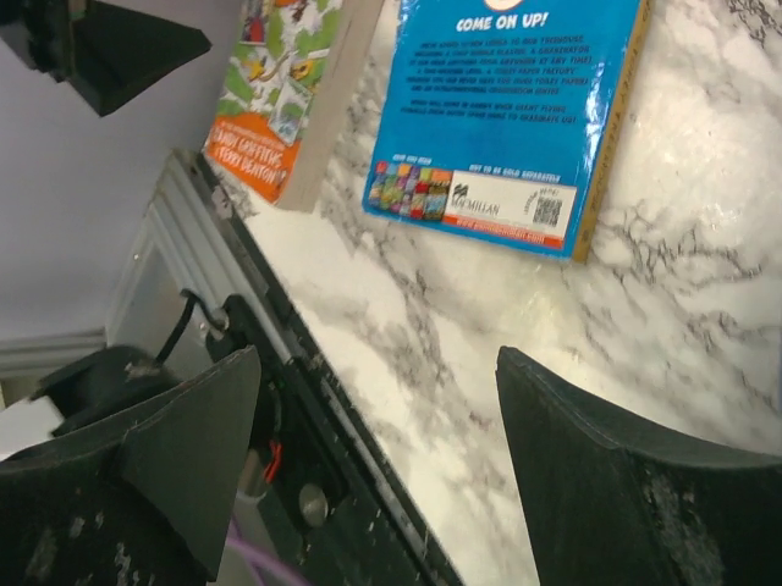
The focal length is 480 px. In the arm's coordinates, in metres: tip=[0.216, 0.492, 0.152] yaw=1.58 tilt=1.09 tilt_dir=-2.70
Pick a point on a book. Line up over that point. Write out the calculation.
Book: at (508, 90)
Where the gripper would land: (543, 344)
Gap right in the picture ≈ 0.000 m
Gap up in the picture ≈ 0.125 m
Picture right, in the arm's axes = (cos(yaw), sin(yaw)) = (cos(1.58), sin(1.58)) = (-0.009, 1.000)
Picture up, in the arm's axes = (-sin(yaw), cos(yaw)) = (-1.000, -0.009)
Move = gap right × picture right + gap up × picture up = 0.000 × (-0.009, 1.000) + 0.125 × (-1.000, -0.009) = (-0.125, -0.001) m
Goal = tip + move = (0.216, 0.492) + (-0.125, -0.001) = (0.091, 0.491) m
Distance to move = √((-0.125)² + (-0.001)²) = 0.125 m
Lined up to begin with (within 0.02 m)? 0.125 ≥ 0.02, so no
